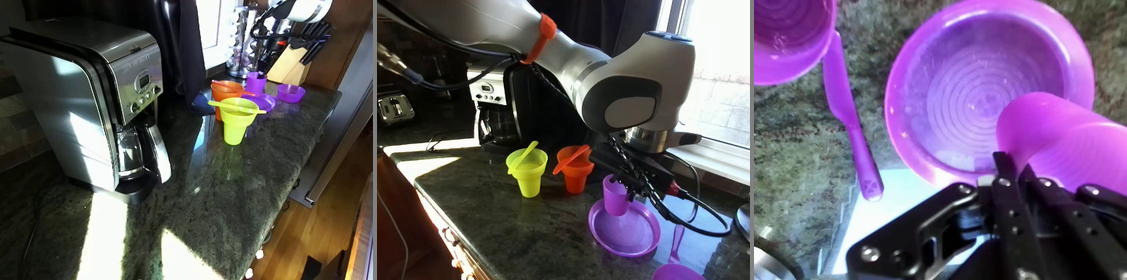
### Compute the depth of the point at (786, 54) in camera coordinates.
About 238 mm.

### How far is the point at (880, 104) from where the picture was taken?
About 268 mm from the camera.

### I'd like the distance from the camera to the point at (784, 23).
That's 230 mm.

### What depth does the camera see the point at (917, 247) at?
About 89 mm.

